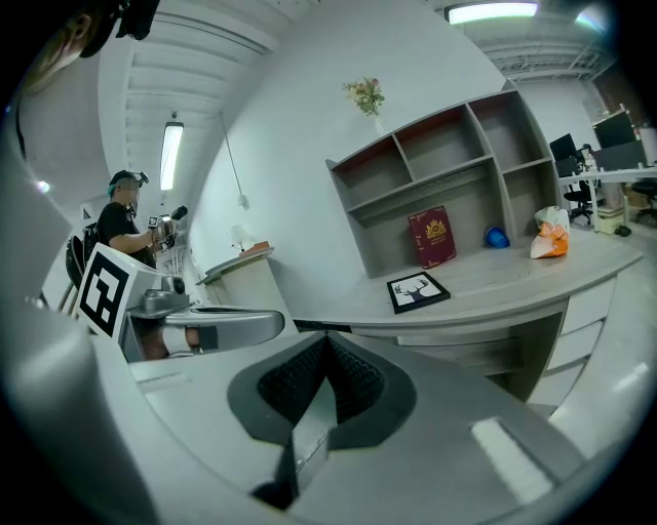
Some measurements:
Depth reading at the spot at (x=299, y=230) (centimetres)? Around 104.4 centimeters.
Depth reading at the spot at (x=372, y=326) (centimetres)? Around 41.8 centimeters.
Depth reading at the spot at (x=447, y=247) (centimetres)? Around 54.5 centimeters.
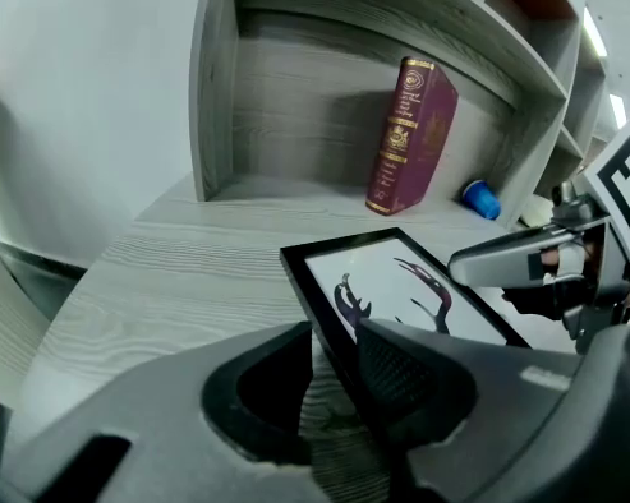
Depth reading at the spot at (x=447, y=150) (centimetres)? Around 32.4 centimeters.
Depth reading at the spot at (x=225, y=328) (centimetres)? Around 11.9 centimeters.
Depth reading at the spot at (x=265, y=284) (centimetres)? Around 15.2 centimeters.
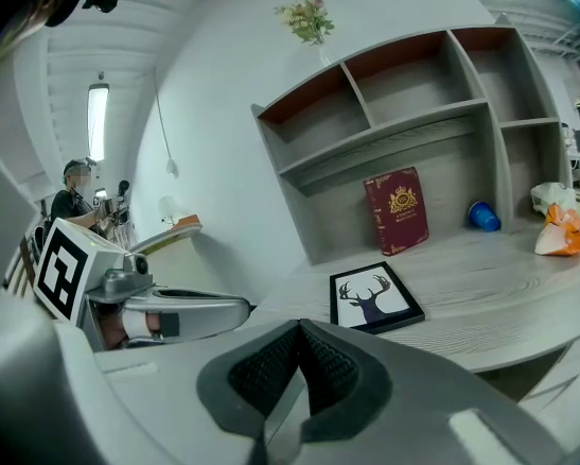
Depth reading at the spot at (x=262, y=191) (centimetres)? Around 73.2 centimeters.
Depth reading at the spot at (x=351, y=178) (centimetres)? Around 50.9 centimeters.
Depth reading at the spot at (x=427, y=348) (centimetres)? Around 13.5 centimeters.
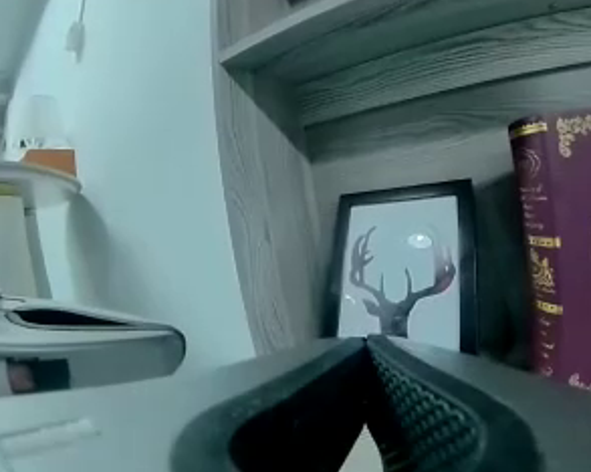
Depth reading at the spot at (x=329, y=7) (centimetres)? Around 19.0 centimeters.
Depth reading at the spot at (x=551, y=11) (centimetres)? Around 16.2 centimeters.
Depth reading at the spot at (x=107, y=303) (centimetres)? Around 98.1 centimeters.
